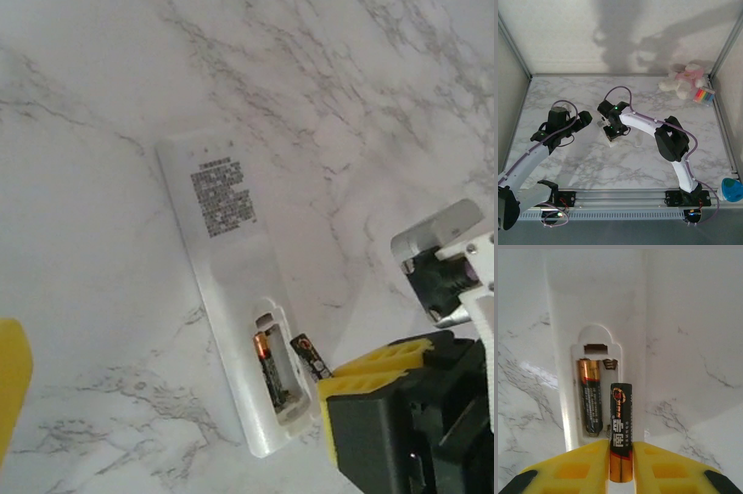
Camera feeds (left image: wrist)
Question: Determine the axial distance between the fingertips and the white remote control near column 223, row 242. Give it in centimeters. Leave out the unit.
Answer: 14

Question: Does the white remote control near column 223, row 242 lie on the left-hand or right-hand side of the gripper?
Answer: left

